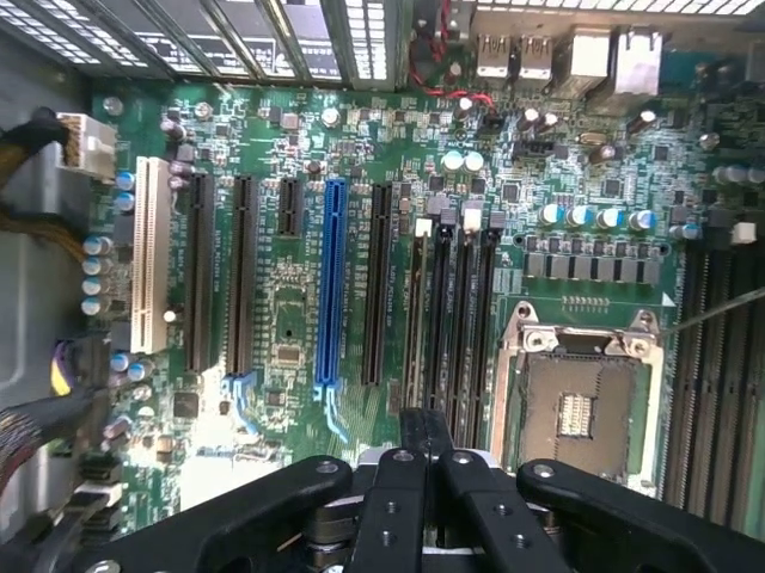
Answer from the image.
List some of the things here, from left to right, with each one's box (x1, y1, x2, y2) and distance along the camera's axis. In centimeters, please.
blue capacitor: [81, 257, 114, 276], 20.8 cm
green computer motherboard: [93, 55, 715, 532], 21.2 cm
blue capacitor: [110, 352, 131, 372], 21.1 cm
blue capacitor: [115, 172, 135, 191], 20.7 cm
blue capacitor: [115, 191, 135, 214], 20.6 cm
blue capacitor: [127, 359, 154, 382], 21.1 cm
beige PCI slot: [130, 156, 171, 353], 20.3 cm
black PCIe slot: [183, 174, 215, 374], 20.7 cm
black PCIe slot: [225, 175, 259, 372], 21.1 cm
black RAM slot: [277, 178, 304, 238], 20.8 cm
blue PCIe slot: [314, 179, 347, 388], 21.1 cm
black PCIe slot: [361, 183, 392, 386], 21.0 cm
black PCIe slot: [403, 235, 429, 408], 21.6 cm
black PCIe slot: [423, 224, 453, 409], 20.6 cm
black PCIe slot: [446, 230, 476, 448], 21.5 cm
black PCIe slot: [466, 229, 501, 448], 20.4 cm
black PCIe slot: [663, 244, 709, 509], 21.7 cm
black PCIe slot: [687, 251, 730, 517], 21.3 cm
black PCIe slot: [708, 249, 753, 524], 21.5 cm
black PCIe slot: [729, 242, 765, 531], 21.4 cm

